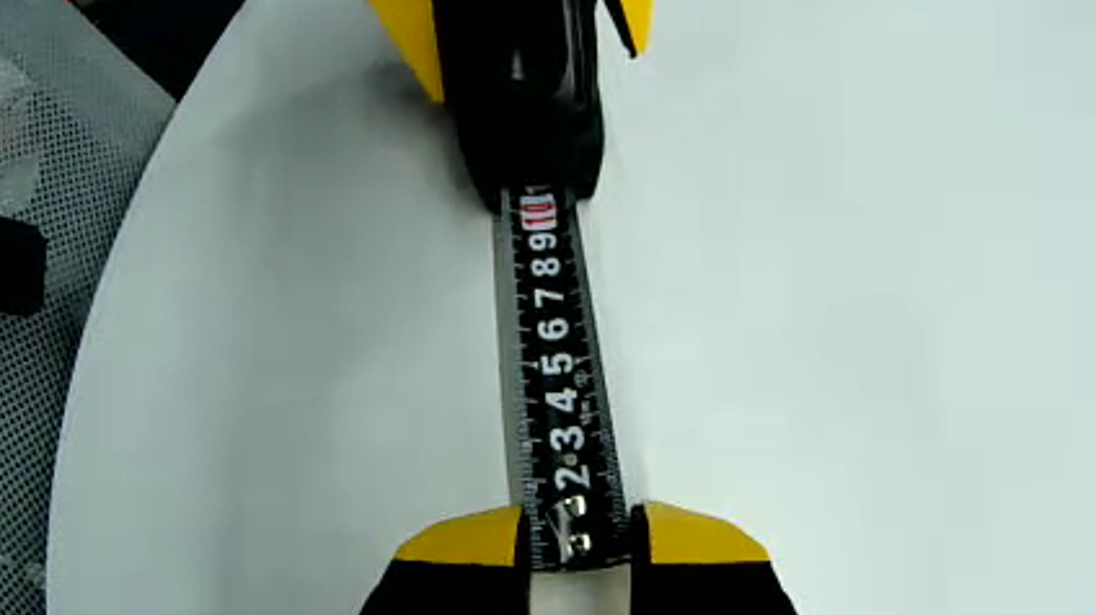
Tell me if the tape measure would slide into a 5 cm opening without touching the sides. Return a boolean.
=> true
